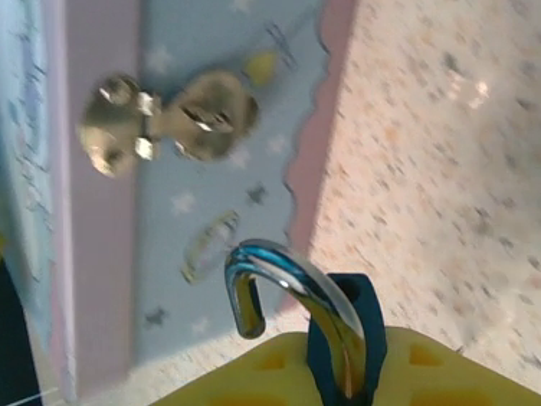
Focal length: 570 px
<question>what is distance of pixel (124, 82) to the camera
A: 0.12 m B: 0.23 m</question>
<answer>A</answer>
<question>From the camera's viewpoint, is pixel (179, 52) closer in than the silver shackle at (297, 277)?
A: No B: Yes</question>
<answer>A</answer>
<question>Pick the nearer of pixel (243, 189) and pixel (311, 244).
A: pixel (311, 244) B: pixel (243, 189)</question>
<answer>B</answer>
<question>Find the distance between pixel (394, 101) and the camera.
A: 0.23 m B: 0.14 m</question>
<answer>B</answer>
<question>At what distance from the camera does pixel (465, 174) appear?
A: 0.25 m B: 0.12 m</question>
<answer>B</answer>
<question>If I'm looking through this camera, how far away is pixel (285, 36)?
A: 0.34 m B: 0.21 m C: 0.14 m</question>
<answer>C</answer>
<question>Any idea how far the silver shackle at (297, 277) is from pixel (311, 244)?
A: 0.05 m B: 0.11 m C: 0.43 m D: 0.21 m</question>
<answer>B</answer>
<question>What's the length of the vector from pixel (243, 189) to pixel (124, 82)?
A: 0.05 m B: 0.03 m</question>
<answer>A</answer>
